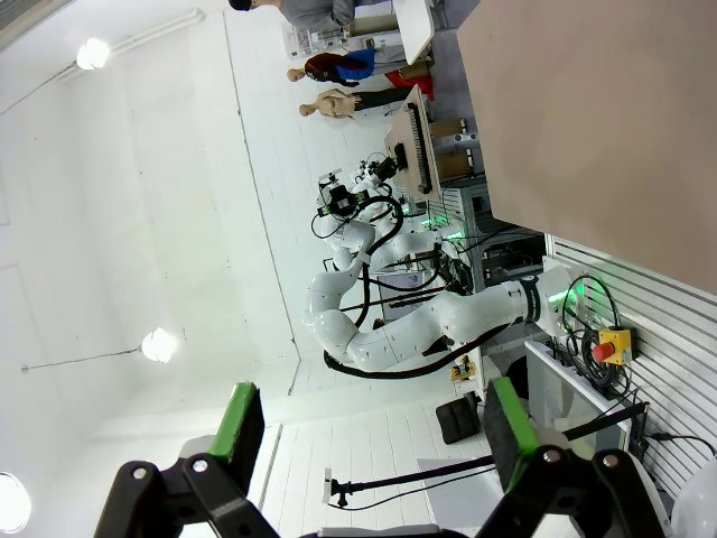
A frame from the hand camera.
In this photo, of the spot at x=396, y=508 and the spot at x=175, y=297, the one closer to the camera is the spot at x=396, y=508.
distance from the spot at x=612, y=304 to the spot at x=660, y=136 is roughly 52 centimetres
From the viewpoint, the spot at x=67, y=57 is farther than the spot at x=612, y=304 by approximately 298 centimetres.
